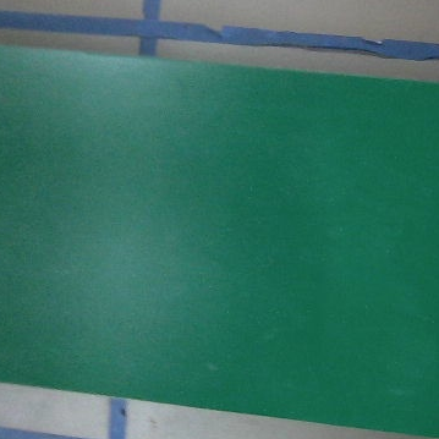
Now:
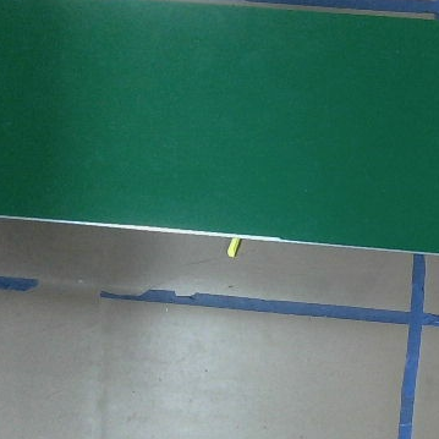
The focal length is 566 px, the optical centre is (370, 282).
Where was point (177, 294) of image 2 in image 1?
out of view
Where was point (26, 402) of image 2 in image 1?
out of view
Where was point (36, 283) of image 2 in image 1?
out of view
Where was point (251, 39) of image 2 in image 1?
out of view
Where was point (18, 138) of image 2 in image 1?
out of view
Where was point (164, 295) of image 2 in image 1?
out of view
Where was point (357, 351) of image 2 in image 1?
out of view
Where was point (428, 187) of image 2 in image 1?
[41, 297]
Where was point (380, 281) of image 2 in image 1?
[69, 400]
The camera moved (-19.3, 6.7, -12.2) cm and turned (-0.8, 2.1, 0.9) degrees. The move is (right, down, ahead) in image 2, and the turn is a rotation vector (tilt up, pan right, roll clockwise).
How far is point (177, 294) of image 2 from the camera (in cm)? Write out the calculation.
Match in image 1: out of view, so can't triangulate
Depth by eye ≈ 44.7 cm
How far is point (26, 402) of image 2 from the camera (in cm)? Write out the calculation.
Match in image 1: out of view, so can't triangulate
Depth by eye ≈ 45.6 cm
